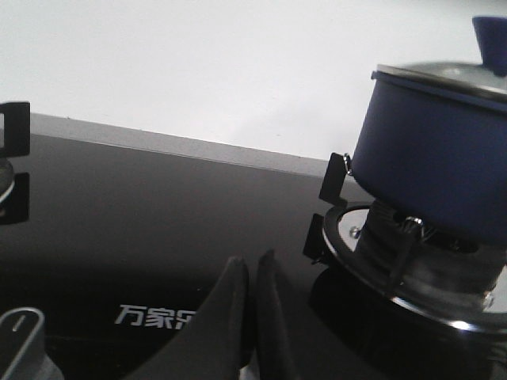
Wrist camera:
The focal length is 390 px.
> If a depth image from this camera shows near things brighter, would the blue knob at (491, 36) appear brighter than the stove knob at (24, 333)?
no
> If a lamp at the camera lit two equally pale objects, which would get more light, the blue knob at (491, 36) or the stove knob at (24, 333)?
the stove knob
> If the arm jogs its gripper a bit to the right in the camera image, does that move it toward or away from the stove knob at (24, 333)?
away from
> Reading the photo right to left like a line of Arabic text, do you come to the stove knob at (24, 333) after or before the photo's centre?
after
